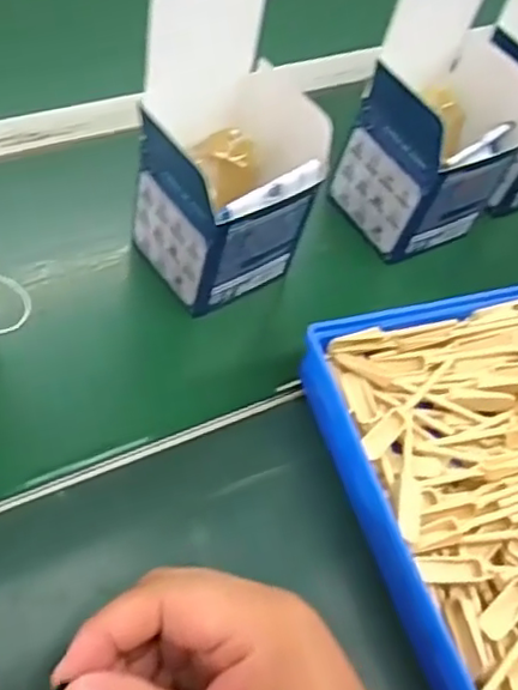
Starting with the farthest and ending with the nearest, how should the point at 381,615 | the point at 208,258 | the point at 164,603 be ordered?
the point at 208,258 → the point at 381,615 → the point at 164,603

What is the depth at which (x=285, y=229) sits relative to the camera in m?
0.444

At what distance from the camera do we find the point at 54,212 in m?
0.625

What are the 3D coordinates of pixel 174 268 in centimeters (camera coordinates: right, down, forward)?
(-5.5, -4.9, 45.5)

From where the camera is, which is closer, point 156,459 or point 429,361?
point 156,459

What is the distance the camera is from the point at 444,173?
1.509ft

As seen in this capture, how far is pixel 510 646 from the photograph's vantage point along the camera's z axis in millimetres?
357

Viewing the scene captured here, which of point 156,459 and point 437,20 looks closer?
point 156,459

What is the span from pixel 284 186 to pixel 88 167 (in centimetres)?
27.7

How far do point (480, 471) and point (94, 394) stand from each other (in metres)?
0.234

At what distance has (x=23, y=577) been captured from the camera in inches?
14.03

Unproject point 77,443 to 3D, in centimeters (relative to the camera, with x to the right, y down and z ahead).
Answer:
(-11.7, 6.3, 45.5)

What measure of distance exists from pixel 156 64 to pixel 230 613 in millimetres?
283

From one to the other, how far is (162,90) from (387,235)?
199mm

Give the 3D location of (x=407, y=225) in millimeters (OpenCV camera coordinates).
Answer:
(100, -82, 499)

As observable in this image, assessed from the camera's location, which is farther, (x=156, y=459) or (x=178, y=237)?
(x=178, y=237)

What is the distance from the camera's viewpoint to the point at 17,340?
17.32 inches

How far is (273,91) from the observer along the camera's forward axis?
1.399ft

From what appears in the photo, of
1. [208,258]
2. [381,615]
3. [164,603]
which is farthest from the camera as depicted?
[208,258]

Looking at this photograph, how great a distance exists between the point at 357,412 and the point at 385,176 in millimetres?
176

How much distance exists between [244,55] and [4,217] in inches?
11.39

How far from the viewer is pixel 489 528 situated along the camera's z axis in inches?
15.55

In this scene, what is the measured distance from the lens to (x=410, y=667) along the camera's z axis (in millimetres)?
373
